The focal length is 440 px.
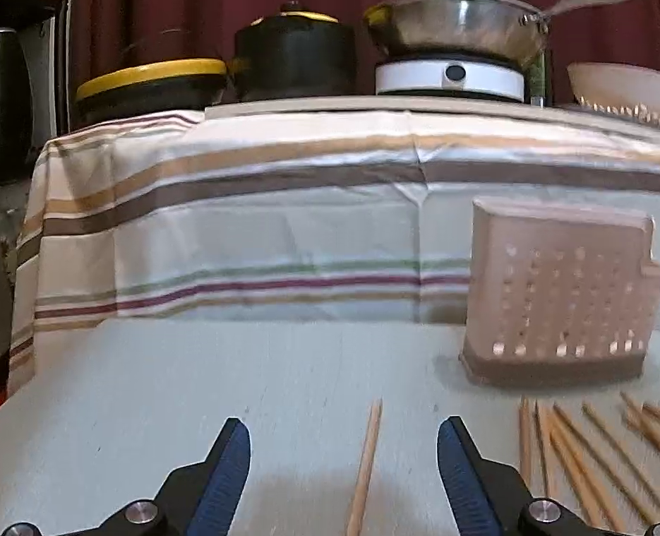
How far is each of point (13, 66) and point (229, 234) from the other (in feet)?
2.157

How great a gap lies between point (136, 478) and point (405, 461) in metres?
0.173

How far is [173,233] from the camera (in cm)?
55.0

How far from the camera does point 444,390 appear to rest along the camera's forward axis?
0.325 meters

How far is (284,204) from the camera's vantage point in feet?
1.731

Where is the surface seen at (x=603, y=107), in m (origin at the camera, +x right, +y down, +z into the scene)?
(0.417, -0.263, 0.547)

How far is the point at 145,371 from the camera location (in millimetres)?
363

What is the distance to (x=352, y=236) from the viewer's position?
1.722 feet

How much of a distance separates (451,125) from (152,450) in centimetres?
46.9

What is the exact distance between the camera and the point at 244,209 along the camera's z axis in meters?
0.536

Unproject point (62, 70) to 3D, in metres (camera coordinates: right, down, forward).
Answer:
(-0.616, -0.479, 0.797)

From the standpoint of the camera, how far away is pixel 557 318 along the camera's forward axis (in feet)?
1.013

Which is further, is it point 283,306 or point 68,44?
point 68,44

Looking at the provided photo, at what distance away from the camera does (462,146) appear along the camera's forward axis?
480mm

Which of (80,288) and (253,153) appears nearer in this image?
(253,153)

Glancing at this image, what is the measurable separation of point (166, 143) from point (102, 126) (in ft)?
0.591

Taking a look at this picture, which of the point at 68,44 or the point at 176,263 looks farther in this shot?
the point at 68,44
